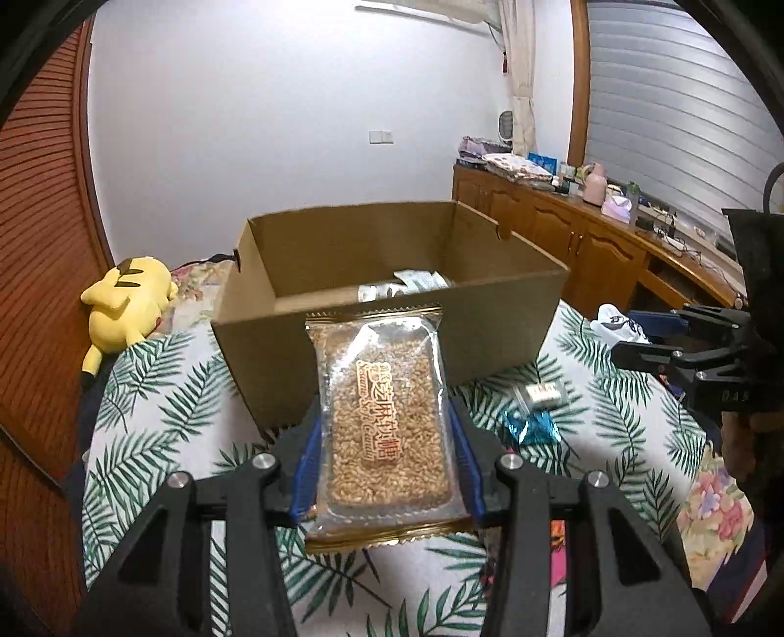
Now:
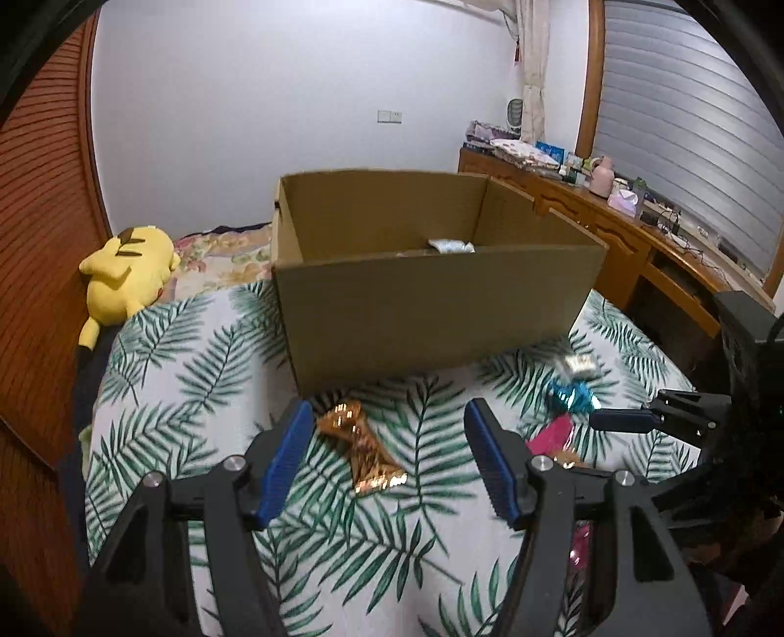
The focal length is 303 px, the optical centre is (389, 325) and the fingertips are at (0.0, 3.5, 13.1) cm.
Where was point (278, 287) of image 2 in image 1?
[219, 340]
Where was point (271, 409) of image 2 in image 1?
[234, 439]
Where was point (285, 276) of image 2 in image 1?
[227, 330]
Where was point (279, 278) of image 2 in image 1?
[220, 333]
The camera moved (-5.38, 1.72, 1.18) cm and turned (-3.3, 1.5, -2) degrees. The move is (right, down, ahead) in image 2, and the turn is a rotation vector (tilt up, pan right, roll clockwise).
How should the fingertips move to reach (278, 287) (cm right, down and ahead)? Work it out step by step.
Match in image 1: (219, 340)
Lens distortion: too large to triangulate
Depth by eye ≈ 16.1 cm
Right of the camera ≈ -6.3 cm
Down from the camera ≈ -2.1 cm
From the fingertips = (right, down, depth) - fingertips = (-6.3, -2.1, 16.1) - (0.0, 3.5, 13.1) = (-6.3, -5.6, 3.0) cm
Is that point where the fingertips would close? no
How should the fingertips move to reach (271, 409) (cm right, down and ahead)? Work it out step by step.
Match in image 1: (234, 439)
Lens distortion: too large to triangulate
Depth by eye ≈ 22.3 cm
Right of the camera ≈ -9.5 cm
Down from the camera ≈ 6.7 cm
From the fingertips = (right, down, depth) - fingertips = (-9.5, 6.7, 22.3) - (0.0, 3.5, 13.1) = (-9.5, 3.2, 9.2) cm
Is that point where the fingertips would close? no
